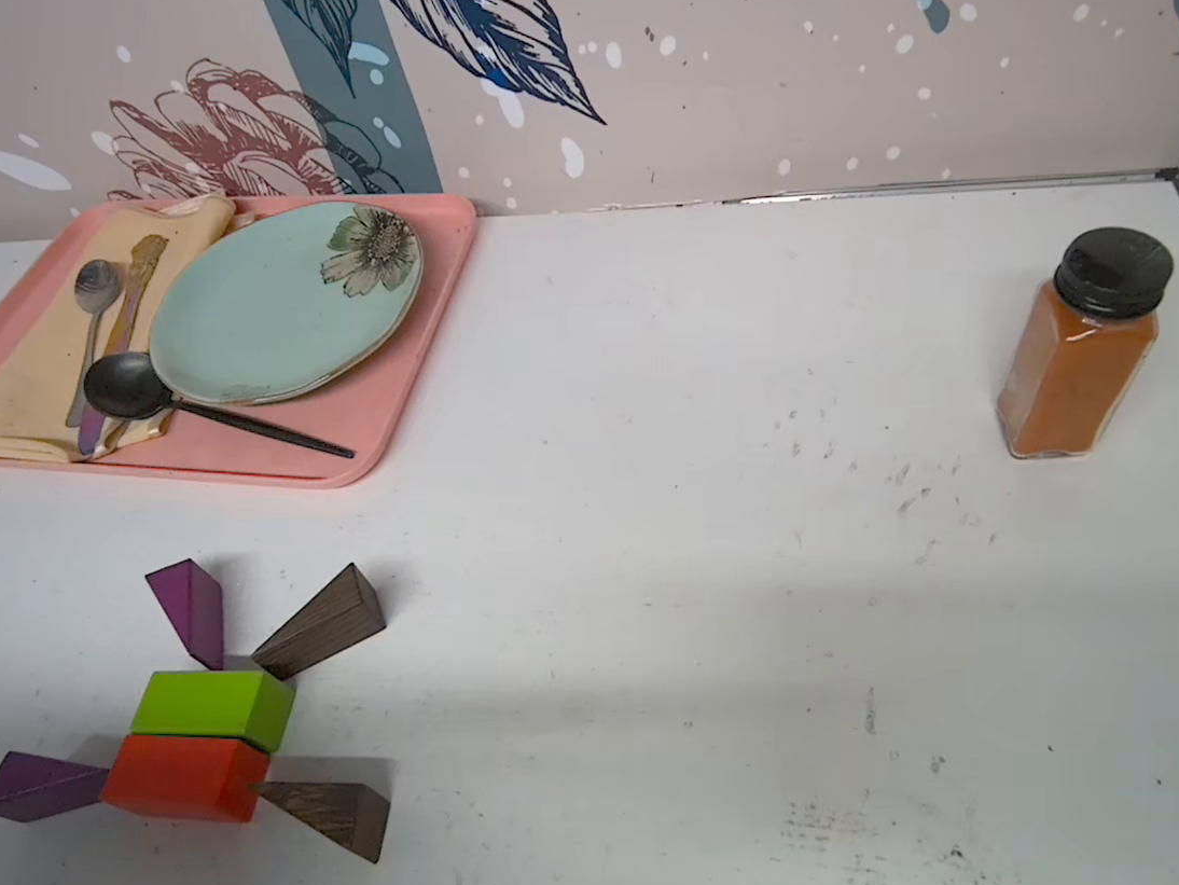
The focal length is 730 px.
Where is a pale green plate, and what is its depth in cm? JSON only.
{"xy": [300, 291], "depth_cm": 54.0}
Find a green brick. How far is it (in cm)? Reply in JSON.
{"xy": [220, 705], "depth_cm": 34.7}
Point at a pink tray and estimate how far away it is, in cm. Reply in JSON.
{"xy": [349, 413], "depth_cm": 47.6}
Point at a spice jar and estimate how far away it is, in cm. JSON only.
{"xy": [1090, 332], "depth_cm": 32.2}
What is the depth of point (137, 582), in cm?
43.1
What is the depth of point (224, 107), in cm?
56.8
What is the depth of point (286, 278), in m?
0.549
